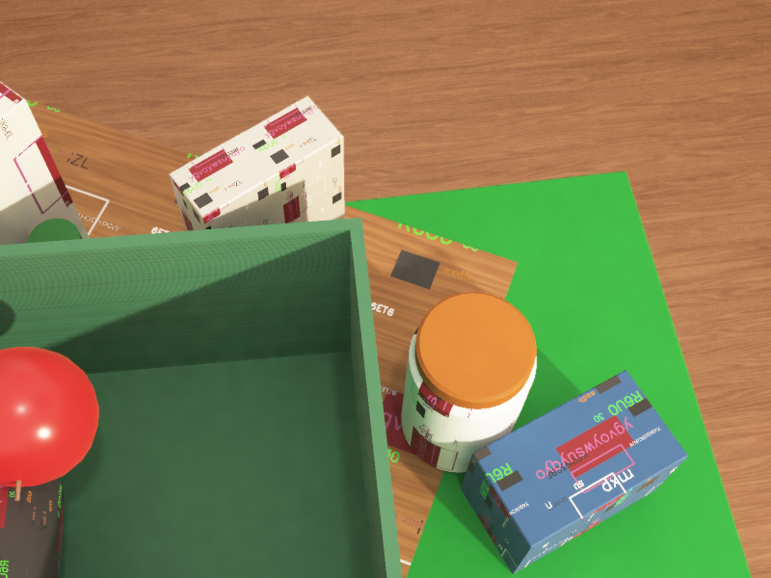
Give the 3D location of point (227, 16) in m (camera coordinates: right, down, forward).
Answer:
(-0.323, -0.559, 2.055)

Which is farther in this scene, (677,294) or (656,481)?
(677,294)

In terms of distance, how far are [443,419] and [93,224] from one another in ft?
1.066

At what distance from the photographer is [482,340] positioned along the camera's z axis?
0.570 metres

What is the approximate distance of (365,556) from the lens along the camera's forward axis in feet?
2.090

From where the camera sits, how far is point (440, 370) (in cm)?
56.0

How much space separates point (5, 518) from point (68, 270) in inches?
5.44

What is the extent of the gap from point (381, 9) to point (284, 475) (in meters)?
1.582

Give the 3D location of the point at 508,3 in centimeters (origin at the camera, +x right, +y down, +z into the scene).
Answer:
(25.7, -59.8, 209.3)

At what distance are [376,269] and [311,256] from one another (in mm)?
164

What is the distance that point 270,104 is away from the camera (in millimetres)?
1955

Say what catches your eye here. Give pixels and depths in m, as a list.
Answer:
- box (570, 470): 0.593 m

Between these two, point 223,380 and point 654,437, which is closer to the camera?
point 654,437

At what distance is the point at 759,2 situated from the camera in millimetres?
2115

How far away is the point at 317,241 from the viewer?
561 mm

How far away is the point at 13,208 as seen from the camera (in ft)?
1.894

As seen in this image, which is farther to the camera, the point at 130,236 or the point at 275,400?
the point at 275,400

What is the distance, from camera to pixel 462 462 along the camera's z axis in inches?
25.30
